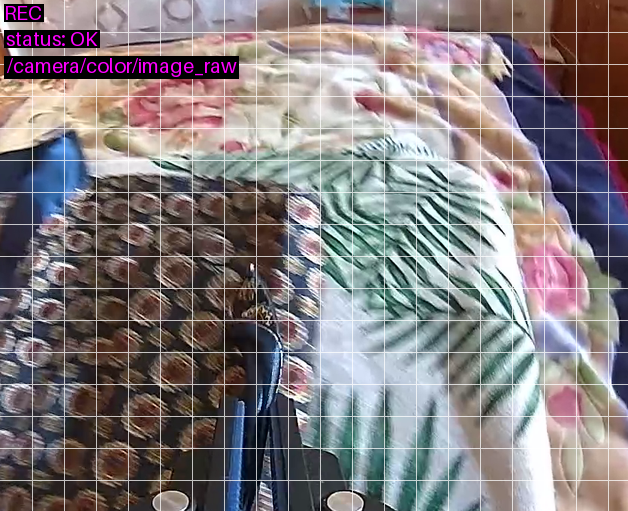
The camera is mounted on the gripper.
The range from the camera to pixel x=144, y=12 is one thousand seven hundred eleven millimetres.
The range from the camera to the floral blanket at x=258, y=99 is nine hundred two millimetres.
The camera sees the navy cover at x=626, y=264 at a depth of five hundred seventy millimetres.
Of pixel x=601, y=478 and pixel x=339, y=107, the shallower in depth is pixel x=601, y=478.
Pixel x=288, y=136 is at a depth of seven hundred ninety-seven millimetres.
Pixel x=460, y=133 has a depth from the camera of seven hundred ninety-two millimetres.
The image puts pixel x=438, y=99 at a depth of eight hundred seventy-one millimetres.
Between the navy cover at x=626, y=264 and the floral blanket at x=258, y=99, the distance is seven hundred twenty-four millimetres.
